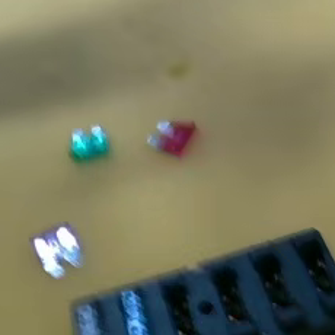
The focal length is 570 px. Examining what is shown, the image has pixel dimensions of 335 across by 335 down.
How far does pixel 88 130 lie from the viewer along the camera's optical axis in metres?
0.288

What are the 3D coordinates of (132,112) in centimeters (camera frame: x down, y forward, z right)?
(-2.8, 29.1, -1.9)

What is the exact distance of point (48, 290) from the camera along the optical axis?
9.10 inches

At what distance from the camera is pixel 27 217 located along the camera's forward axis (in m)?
0.258

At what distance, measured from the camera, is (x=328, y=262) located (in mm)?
189

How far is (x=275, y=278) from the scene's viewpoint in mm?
191

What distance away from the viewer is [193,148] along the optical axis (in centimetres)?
26.9

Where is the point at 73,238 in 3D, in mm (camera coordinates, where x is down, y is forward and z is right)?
(30, 245, -41)

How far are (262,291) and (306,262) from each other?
0.021 metres

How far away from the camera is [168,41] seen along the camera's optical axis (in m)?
0.322

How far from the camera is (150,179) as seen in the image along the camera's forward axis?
0.261 meters

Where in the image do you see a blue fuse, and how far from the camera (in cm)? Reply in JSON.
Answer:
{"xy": [140, 319], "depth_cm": 18.3}
